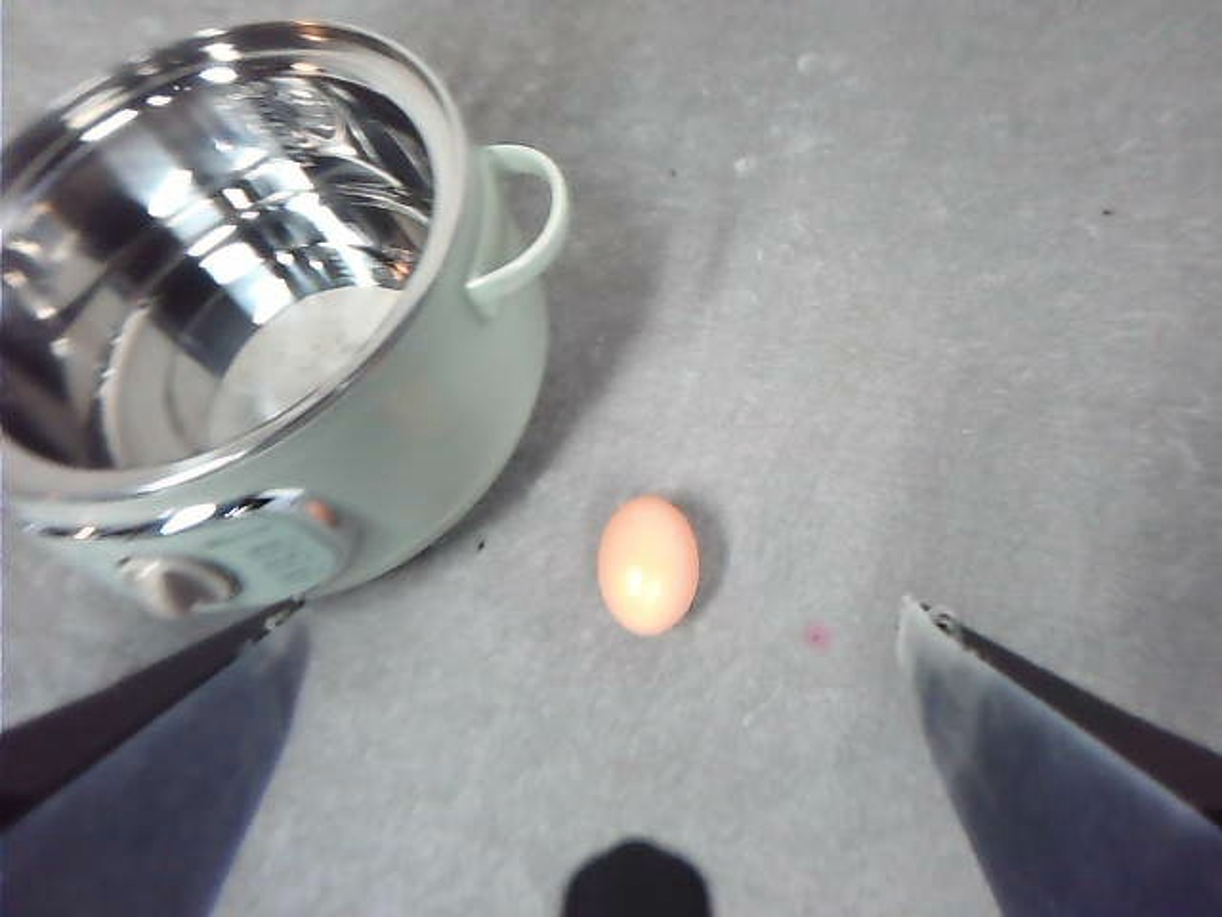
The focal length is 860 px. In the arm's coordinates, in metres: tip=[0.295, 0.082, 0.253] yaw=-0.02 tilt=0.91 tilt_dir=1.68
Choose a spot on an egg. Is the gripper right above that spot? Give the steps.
Egg: pixel (648, 562)
Going straight down, the gripper lands at: (717, 826)
Error right in the picture ≈ -0.022 m
Error up in the picture ≈ 0.094 m
Picture right, in the arm's axes = (cos(yaw), sin(yaw)) = (cos(-0.02), sin(-0.02)) = (1.000, -0.020)
Picture up, in the arm's axes = (-sin(yaw), cos(yaw)) = (0.020, 1.000)
Move = error right · picture right + error up · picture up = -0.022 · (1.000, -0.020) + 0.094 · (0.020, 1.000) = (-0.020, 0.094) m
Goal = tip + move = (0.295, 0.082) + (-0.020, 0.094) = (0.275, 0.176) m
Length of the move = √((-0.020)² + 0.094²) = 0.096 m
Lined up (within 0.02 m)? 0.096 ≥ 0.02, so no
